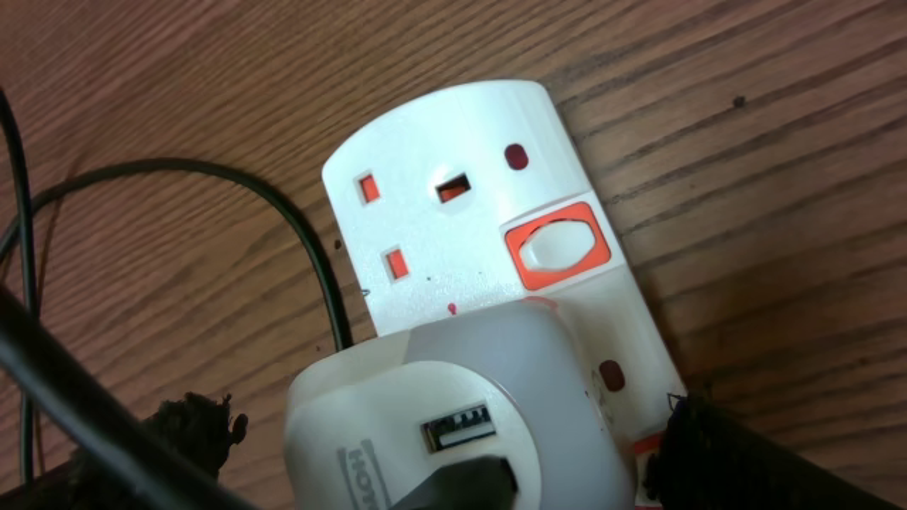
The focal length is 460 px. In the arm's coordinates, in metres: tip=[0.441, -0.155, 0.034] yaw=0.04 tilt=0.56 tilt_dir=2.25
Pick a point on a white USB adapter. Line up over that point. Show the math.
White USB adapter: at (468, 412)
Spot straight below the gripper: (448, 421)
Gap right in the image ≈ 0.009 m
Gap up in the image ≈ 0.008 m
Image right, in the arm's axes = (cos(yaw), sin(yaw)) = (cos(0.04), sin(0.04)) = (0.999, 0.040)
Image up, in the arm's axes = (-sin(yaw), cos(yaw)) = (-0.040, 0.999)
Move = gap right × image right + gap up × image up = 0.009 × (0.999, 0.040) + 0.008 × (-0.040, 0.999) = (0.009, 0.008) m
Target = tip + move = (0.441, -0.155) + (0.009, 0.008) = (0.450, -0.147) m
Length of the move = √(0.009² + 0.008²) = 0.012 m
Lined up to begin with (within 0.02 m)? 0.012 < 0.02, so yes
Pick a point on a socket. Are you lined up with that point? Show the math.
Socket: at (454, 213)
Spot straight below the gripper: (448, 421)
Gap right in the image ≈ -0.006 m
Gap up in the image ≈ 0.045 m
Image right, in the arm's axes = (cos(yaw), sin(yaw)) = (cos(0.04), sin(0.04)) = (0.999, 0.040)
Image up, in the arm's axes = (-sin(yaw), cos(yaw)) = (-0.040, 0.999)
Move = gap right × image right + gap up × image up = -0.006 × (0.999, 0.040) + 0.045 × (-0.040, 0.999) = (-0.008, 0.045) m
Target = tip + move = (0.441, -0.155) + (-0.008, 0.045) = (0.433, -0.110) m
Length of the move = √((-0.008)² + 0.045²) = 0.046 m
Lined up (within 0.02 m)? 0.046 ≥ 0.02, so no
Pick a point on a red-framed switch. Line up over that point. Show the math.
Red-framed switch: at (556, 247)
Spot straight below the gripper: (448, 421)
Gap right in the image ≈ 0.018 m
Gap up in the image ≈ 0.036 m
Image right, in the arm's axes = (cos(yaw), sin(yaw)) = (cos(0.04), sin(0.04)) = (0.999, 0.040)
Image up, in the arm's axes = (-sin(yaw), cos(yaw)) = (-0.040, 0.999)
Move = gap right × image right + gap up × image up = 0.018 × (0.999, 0.040) + 0.036 × (-0.040, 0.999) = (0.017, 0.037) m
Target = tip + move = (0.441, -0.155) + (0.017, 0.037) = (0.458, -0.118) m
Length of the move = √(0.017² + 0.037²) = 0.041 m
Lined up to begin with (within 0.02 m)? 0.041 ≥ 0.02, so no
